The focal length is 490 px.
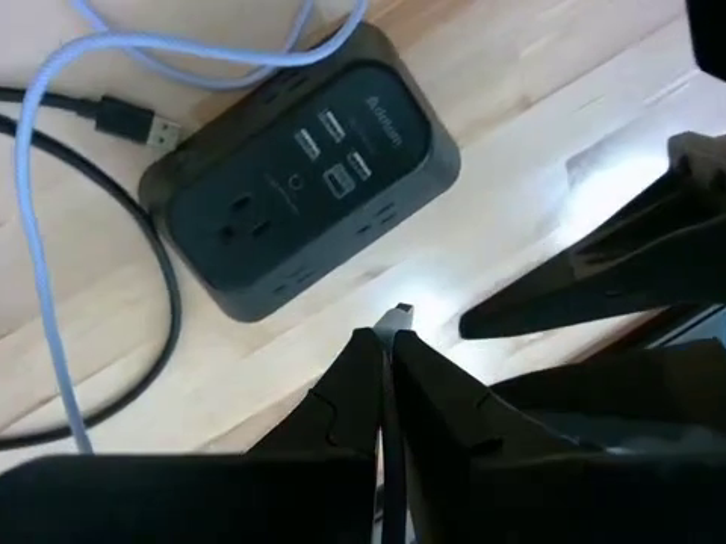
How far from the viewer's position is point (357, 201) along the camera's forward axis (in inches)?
7.66

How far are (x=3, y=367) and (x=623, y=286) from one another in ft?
0.931

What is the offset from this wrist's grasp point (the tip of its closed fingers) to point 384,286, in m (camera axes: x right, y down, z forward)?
(0.006, -0.009, 0.198)

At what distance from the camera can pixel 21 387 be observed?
0.257m

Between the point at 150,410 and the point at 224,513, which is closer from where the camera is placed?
the point at 224,513

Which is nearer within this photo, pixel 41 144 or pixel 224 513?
pixel 224 513

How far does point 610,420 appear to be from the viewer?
0.429 ft

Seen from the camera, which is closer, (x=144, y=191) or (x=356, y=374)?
(x=356, y=374)

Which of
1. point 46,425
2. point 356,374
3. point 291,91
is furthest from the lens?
point 46,425

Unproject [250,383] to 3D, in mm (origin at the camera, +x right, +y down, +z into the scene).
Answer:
(-72, 71, 311)

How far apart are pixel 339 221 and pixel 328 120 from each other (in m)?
0.039

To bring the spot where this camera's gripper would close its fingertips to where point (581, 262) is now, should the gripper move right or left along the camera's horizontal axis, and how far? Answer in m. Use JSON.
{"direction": "right", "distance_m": 0.051}

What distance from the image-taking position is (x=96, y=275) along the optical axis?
0.239 meters

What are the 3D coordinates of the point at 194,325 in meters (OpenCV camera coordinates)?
(-0.095, 0.030, 0.274)

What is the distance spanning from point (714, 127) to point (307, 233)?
30.2 cm

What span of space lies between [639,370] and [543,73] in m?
0.182

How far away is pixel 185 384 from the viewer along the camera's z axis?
29.4cm

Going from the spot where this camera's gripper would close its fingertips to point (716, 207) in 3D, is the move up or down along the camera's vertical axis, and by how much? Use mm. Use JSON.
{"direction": "up", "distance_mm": 34}

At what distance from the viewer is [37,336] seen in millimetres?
245

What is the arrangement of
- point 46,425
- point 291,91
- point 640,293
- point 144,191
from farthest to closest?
point 46,425 → point 144,191 → point 291,91 → point 640,293

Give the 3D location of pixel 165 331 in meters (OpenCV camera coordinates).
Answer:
(-0.110, 0.033, 0.270)

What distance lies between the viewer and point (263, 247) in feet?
0.638

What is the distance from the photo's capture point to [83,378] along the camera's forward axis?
267mm

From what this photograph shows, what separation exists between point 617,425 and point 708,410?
0.070 feet

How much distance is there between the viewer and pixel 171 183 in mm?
190

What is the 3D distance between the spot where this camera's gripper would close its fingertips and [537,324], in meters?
0.046

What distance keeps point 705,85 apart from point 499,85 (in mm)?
150
